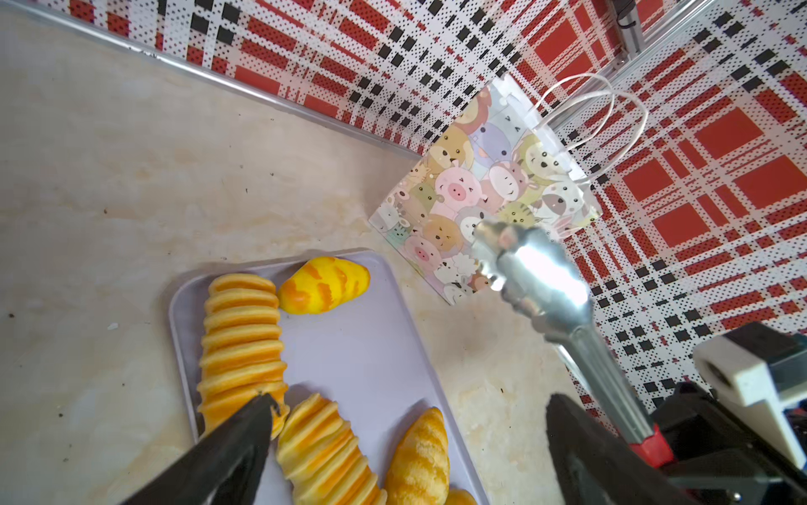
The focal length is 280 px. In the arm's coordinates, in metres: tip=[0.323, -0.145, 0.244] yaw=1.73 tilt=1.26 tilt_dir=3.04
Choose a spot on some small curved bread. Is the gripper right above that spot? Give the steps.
Small curved bread: at (418, 472)
Going straight down, the gripper lands at: (233, 471)
Gap right in the image ~ 0.166 m
Gap up in the image ~ 0.003 m
Image right, in the arm's axes = (cos(yaw), sin(yaw)) = (cos(1.73), sin(1.73)) = (-0.159, 0.987)
Image up, in the arm's axes = (-sin(yaw), cos(yaw)) = (-0.987, -0.159)
Move = gap right * image right + gap up * image up = 0.166 * (-0.159, 0.987) + 0.003 * (-0.987, -0.159) = (-0.029, 0.163) m
New position = tip + move = (0.323, -0.145) + (-0.029, 0.163) = (0.294, 0.018) m
Distance to move = sqrt((-0.029)**2 + 0.163**2) = 0.166 m
Lined up (within 0.02 m)? 0.166 >= 0.02, so no
